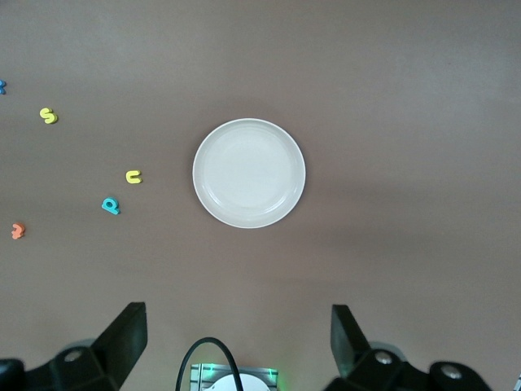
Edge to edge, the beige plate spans 199 mm.
